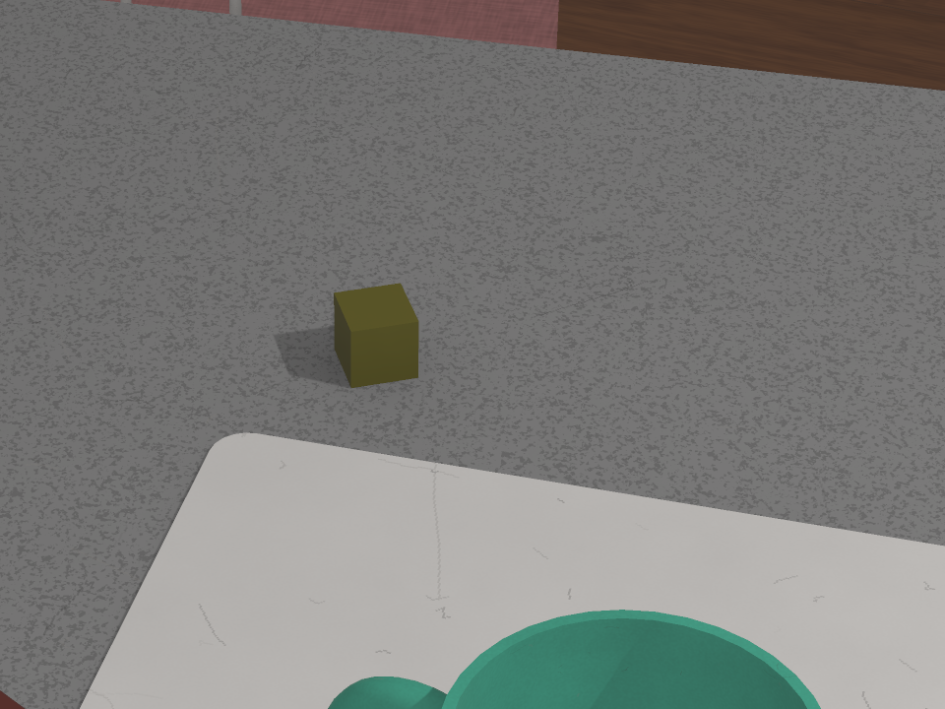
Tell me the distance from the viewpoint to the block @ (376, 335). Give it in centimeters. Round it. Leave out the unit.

83

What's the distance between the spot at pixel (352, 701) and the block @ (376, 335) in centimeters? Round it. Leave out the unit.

22

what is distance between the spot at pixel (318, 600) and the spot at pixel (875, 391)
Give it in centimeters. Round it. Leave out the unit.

20

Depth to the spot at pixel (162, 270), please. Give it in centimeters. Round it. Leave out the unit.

89

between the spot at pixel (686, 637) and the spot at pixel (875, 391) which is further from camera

spot at pixel (875, 391)

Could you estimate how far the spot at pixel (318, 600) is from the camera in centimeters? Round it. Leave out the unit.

76

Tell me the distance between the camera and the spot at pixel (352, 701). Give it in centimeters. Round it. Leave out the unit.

63

